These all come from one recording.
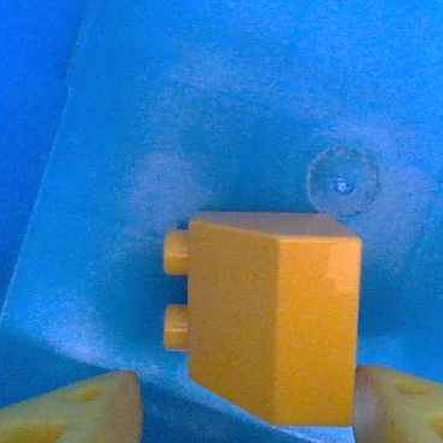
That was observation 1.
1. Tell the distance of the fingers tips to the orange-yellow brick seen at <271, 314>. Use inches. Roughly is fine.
1 in
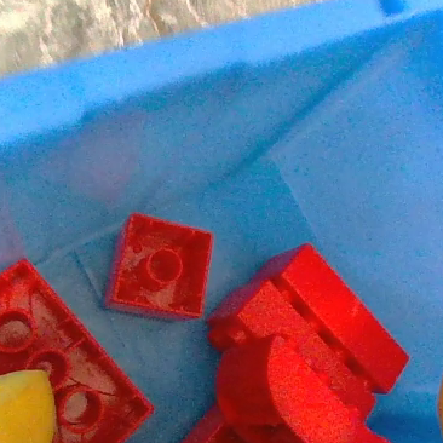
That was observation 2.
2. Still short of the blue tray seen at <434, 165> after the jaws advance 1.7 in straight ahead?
yes
